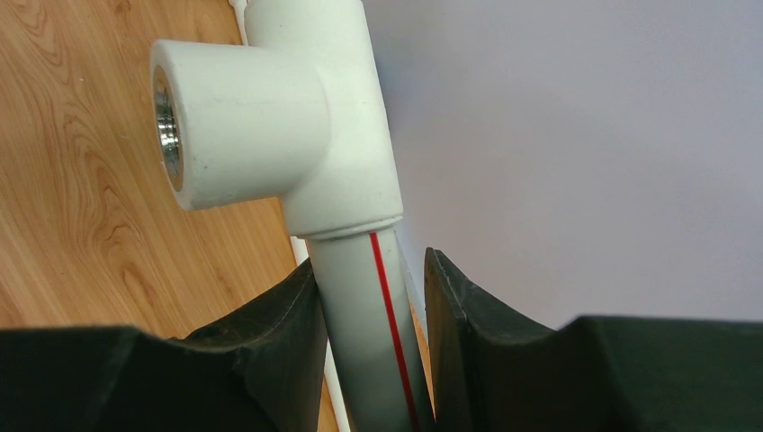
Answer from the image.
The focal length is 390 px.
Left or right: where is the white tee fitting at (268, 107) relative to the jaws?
From what I can see, left.
